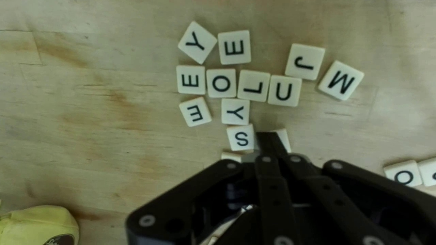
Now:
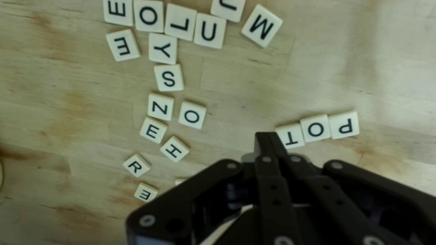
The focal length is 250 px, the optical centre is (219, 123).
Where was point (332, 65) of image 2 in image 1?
[422, 110]
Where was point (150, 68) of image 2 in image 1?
[222, 129]
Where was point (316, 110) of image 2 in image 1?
[402, 156]
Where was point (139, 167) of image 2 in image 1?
hidden
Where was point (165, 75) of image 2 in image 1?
[238, 135]
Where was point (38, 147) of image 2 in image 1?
[112, 207]
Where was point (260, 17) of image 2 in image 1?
[339, 73]
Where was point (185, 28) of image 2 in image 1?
[259, 91]
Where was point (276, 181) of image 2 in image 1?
on the gripper
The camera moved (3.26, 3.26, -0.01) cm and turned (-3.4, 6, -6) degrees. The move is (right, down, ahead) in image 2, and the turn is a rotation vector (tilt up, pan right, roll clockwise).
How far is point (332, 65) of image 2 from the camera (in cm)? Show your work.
Same point in image 1: (422, 110)
Lens distortion: small
Corrected for the turn = (422, 110) rotated by (3.4, -6, 6) degrees = (383, 115)
Shift in x = 383 - 332 = 51 px
Pixels from centre = 383 - 219 = 164 px
Depth = (focal length · move right - pixels from centre · move ahead) / shift = (250 · 3.26 - 164 · (-0.01)) / 51 = (815 - (-1.64)) / 51 = 816.64 / 51 = 16.0 cm
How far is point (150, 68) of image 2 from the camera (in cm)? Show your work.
Same point in image 1: (222, 129)
Lens distortion: small
Corrected for the turn = (222, 129) rotated by (3.4, -6, 6) degrees = (196, 113)
Shift in x = 196 - 150 = 46 px
Pixels from centre = 196 - 219 = -23 px
Depth = (focal length · move right - pixels from centre · move ahead) / shift = (250 · 3.26 - (-23) · (-0.01)) / 46 = (815 - 0.23) / 46 = 814.77 / 46 = 17.7 cm
